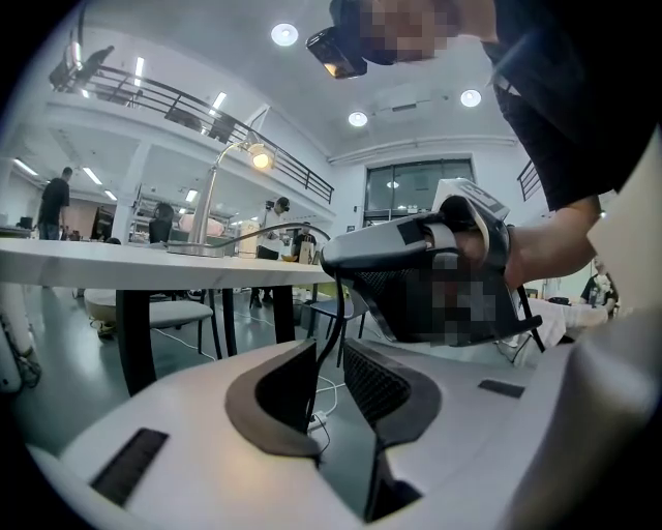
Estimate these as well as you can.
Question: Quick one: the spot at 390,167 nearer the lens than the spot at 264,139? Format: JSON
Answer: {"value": false}

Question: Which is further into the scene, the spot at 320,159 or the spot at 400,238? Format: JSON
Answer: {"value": "spot at 320,159"}

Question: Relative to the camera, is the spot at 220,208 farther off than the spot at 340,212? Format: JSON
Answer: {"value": false}

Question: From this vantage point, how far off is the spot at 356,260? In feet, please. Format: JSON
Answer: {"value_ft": 0.4}

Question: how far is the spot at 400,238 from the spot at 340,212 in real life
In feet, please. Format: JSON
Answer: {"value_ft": 18.2}

